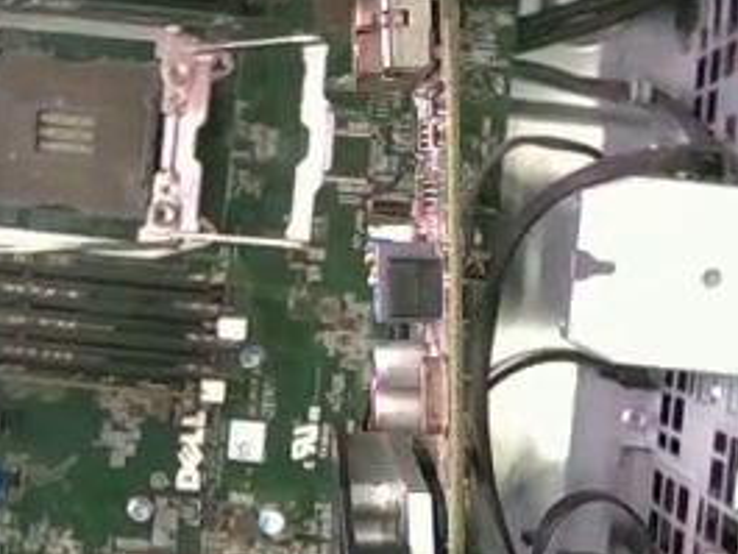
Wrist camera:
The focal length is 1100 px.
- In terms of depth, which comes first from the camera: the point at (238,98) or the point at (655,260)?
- the point at (655,260)
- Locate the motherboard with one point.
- (15,332)
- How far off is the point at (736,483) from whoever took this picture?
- roughly 299 mm
